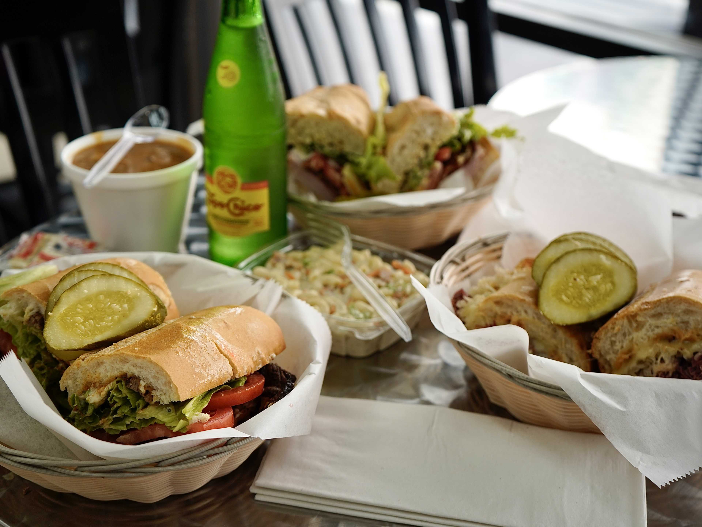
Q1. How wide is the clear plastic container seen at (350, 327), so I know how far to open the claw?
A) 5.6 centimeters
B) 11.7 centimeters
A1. B

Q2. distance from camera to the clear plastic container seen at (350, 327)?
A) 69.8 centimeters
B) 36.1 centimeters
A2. A

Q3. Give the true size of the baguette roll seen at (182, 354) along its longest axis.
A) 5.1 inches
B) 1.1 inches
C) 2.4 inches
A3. A

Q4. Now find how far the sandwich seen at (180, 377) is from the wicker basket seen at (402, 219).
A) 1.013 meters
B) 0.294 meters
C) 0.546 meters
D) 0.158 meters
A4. B

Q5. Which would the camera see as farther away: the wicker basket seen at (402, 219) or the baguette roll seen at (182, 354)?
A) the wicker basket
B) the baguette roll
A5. A

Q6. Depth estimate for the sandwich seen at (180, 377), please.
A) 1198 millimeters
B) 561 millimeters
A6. B

